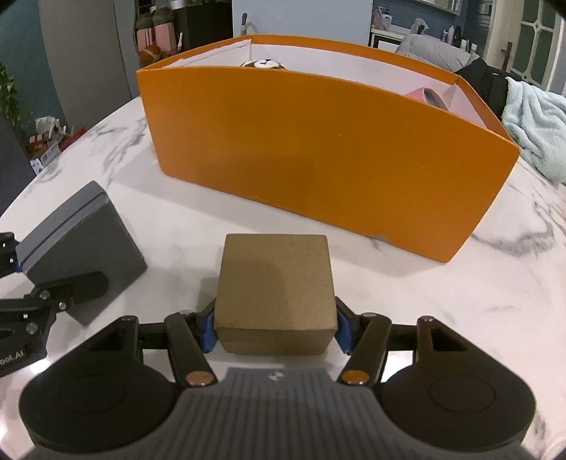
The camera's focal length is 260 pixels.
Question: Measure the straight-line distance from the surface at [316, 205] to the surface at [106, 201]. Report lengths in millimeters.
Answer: Just about 150 millimeters.

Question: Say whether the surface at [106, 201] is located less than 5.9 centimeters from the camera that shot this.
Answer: No

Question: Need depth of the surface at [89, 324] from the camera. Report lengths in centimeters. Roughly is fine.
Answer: Somewhere near 15 centimeters.

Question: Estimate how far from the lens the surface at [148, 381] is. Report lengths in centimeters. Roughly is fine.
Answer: The surface at [148, 381] sits about 5 centimeters away.

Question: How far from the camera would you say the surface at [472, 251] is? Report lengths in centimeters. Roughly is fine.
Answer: Depth: 20 centimeters.

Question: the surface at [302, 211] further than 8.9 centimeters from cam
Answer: Yes

